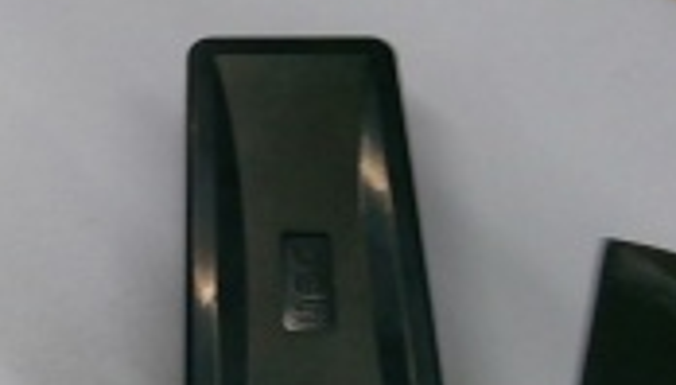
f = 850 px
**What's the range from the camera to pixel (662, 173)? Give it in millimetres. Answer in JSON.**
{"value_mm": 229}

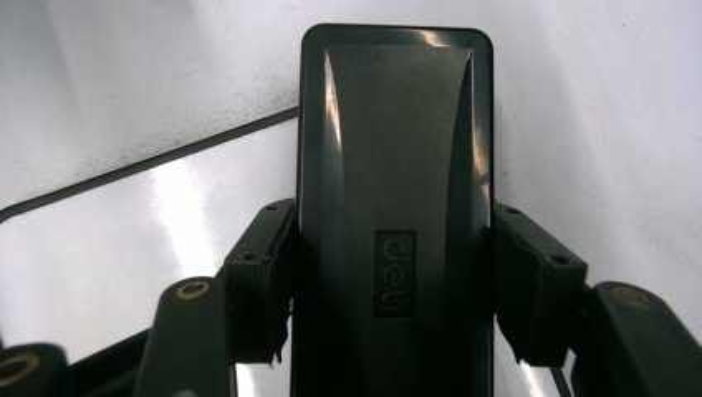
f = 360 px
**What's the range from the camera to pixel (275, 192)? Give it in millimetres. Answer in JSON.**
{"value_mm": 116}

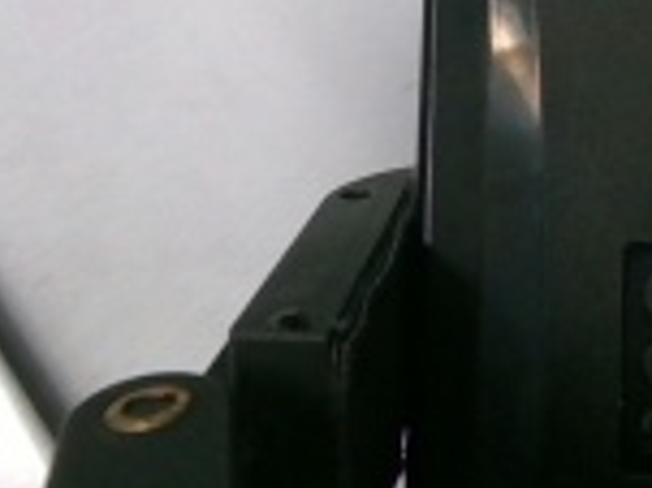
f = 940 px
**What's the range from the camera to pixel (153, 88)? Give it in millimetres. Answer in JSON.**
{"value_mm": 182}

